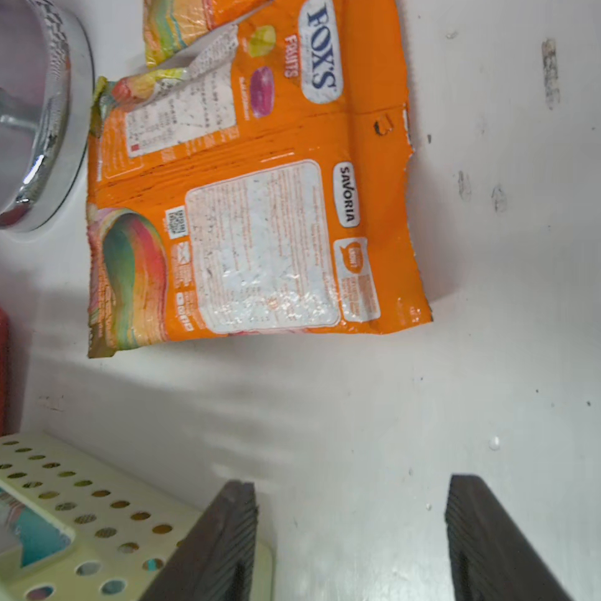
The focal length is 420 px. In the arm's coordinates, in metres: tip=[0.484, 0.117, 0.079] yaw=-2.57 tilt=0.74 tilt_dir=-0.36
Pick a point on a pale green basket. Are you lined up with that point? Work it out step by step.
Pale green basket: pixel (126, 526)
Going straight down, the gripper lands at: (416, 416)
Error right in the image ≈ -0.112 m
Error up in the image ≈ -0.048 m
Image right, in the arm's axes = (cos(yaw), sin(yaw)) = (cos(-2.57), sin(-2.57)) = (-0.841, -0.541)
Image up, in the arm's axes = (-sin(yaw), cos(yaw)) = (0.541, -0.841)
Move = error right * image right + error up * image up = -0.112 * (-0.841, -0.541) + (-0.048) * (0.541, -0.841) = (0.068, 0.101) m
Target = tip + move = (0.484, 0.117) + (0.068, 0.101) = (0.552, 0.218) m
Length of the move = sqrt(0.068^2 + 0.101^2) = 0.122 m
Lined up (within 0.02 m)? 0.122 >= 0.02, so no
